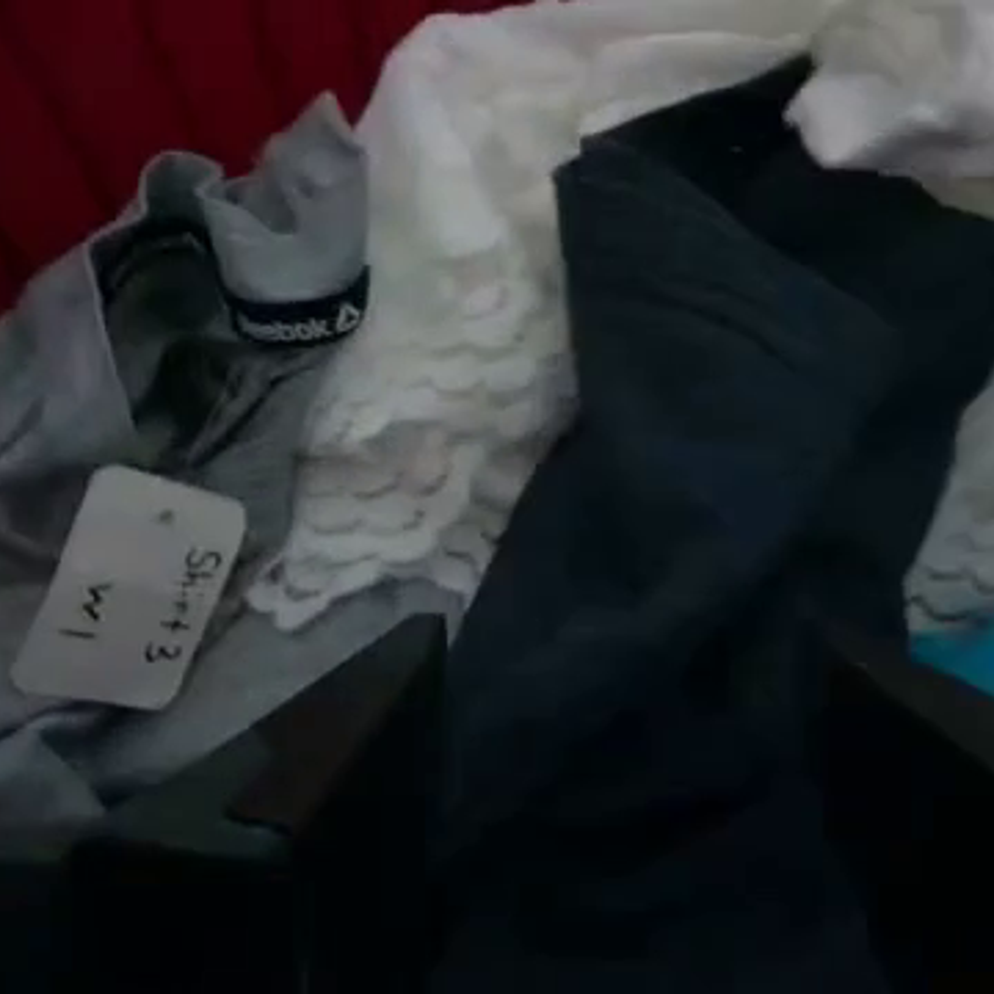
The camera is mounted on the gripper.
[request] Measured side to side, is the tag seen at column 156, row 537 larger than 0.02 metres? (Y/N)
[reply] Y.
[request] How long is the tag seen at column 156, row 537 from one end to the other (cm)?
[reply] 5.0 centimetres.
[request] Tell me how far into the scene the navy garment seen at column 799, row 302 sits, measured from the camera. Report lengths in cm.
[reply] 16.8 centimetres.
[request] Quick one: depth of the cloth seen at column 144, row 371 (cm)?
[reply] 21.2 centimetres.
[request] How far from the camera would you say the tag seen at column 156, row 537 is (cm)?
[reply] 20.0 centimetres.
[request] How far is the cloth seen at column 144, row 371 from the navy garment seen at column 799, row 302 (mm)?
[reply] 151 millimetres.
